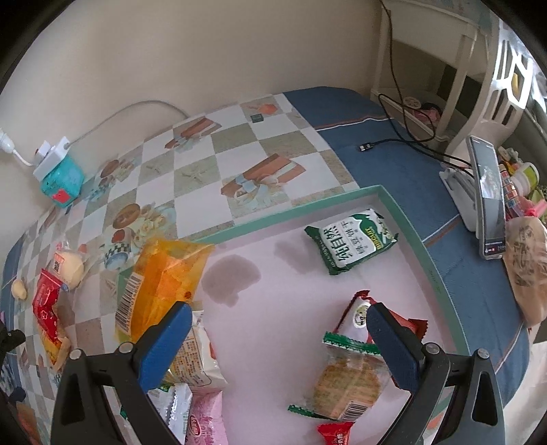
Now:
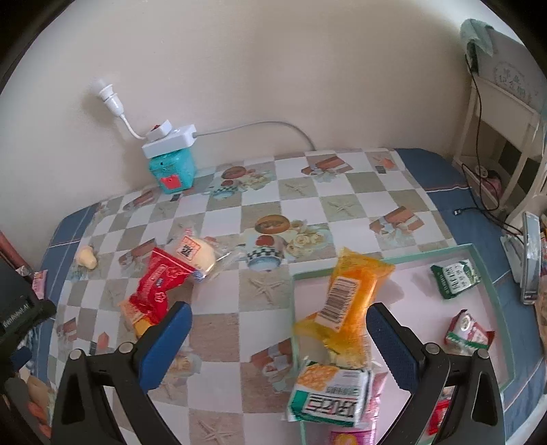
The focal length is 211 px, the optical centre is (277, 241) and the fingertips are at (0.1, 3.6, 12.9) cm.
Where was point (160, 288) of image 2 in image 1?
[41, 306]
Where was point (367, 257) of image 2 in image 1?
[158, 243]
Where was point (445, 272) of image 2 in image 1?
[324, 236]
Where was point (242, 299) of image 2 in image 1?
[102, 302]
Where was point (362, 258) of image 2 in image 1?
[154, 245]
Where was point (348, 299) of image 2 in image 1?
[131, 303]
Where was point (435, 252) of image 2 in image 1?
[309, 206]
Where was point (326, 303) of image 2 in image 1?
[118, 308]
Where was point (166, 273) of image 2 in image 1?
[44, 292]
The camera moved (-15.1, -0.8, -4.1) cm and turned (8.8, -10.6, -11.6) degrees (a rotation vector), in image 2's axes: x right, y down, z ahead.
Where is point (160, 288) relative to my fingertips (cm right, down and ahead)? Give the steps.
Match in image 1: (41, 306)
Lens distortion: too large to triangulate
Depth ≈ 20.6 cm
Right of the camera ≈ -13.1 cm
Down from the camera ≈ 5.3 cm
Offset = (right, down, depth) - fingertips = (-13.1, 5.3, 20.6) - (0.1, 3.6, 12.9) = (-13.2, 1.7, 7.7) cm
Between the fingers? no
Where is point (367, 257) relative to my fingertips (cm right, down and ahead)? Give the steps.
Match in image 1: (158, 243)
Lens distortion: too large to triangulate
Depth ≈ 19.5 cm
Right of the camera ≈ 8.9 cm
Down from the camera ≈ 1.6 cm
Offset = (right, down, depth) - fingertips = (8.9, 1.6, 19.5) - (0.1, 3.6, 12.9) = (8.8, -2.0, 6.6) cm
Between the fingers? no
